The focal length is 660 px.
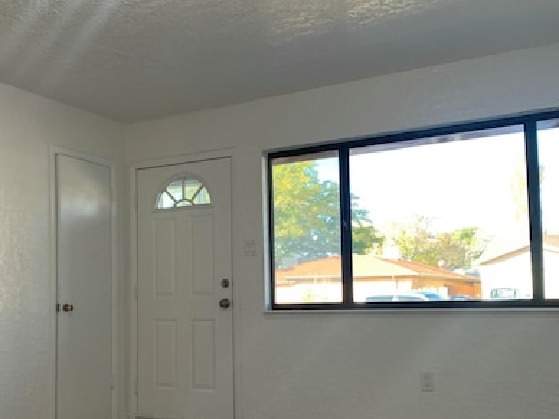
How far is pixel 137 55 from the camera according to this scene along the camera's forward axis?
403 centimetres

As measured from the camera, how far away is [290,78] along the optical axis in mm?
4572

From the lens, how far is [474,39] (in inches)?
158

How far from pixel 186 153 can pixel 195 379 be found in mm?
1779

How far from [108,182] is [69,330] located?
1257 mm

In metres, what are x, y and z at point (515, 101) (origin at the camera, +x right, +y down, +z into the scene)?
(1.43, -0.65, 4.21)

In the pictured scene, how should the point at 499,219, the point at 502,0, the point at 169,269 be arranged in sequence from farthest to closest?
the point at 169,269 → the point at 499,219 → the point at 502,0

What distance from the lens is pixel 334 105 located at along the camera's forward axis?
4.76m

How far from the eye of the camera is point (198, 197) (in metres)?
5.26

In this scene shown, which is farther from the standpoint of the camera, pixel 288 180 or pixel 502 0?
pixel 288 180

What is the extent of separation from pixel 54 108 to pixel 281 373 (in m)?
2.55

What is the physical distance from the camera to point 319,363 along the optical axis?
4584 mm

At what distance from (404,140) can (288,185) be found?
91 centimetres

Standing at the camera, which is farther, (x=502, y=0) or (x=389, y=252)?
(x=389, y=252)

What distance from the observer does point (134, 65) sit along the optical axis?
419 centimetres

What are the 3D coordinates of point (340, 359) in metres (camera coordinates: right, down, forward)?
(0.42, 1.02, 4.52)

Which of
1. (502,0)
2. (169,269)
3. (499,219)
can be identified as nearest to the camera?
(502,0)

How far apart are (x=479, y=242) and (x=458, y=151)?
24.1 inches

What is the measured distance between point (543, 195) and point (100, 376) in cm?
337

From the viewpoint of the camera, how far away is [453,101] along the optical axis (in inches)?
173

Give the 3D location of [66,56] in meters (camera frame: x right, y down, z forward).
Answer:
(-1.29, -0.92, 3.99)

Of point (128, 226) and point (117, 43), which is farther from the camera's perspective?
point (128, 226)

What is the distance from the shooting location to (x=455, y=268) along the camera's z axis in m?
4.34
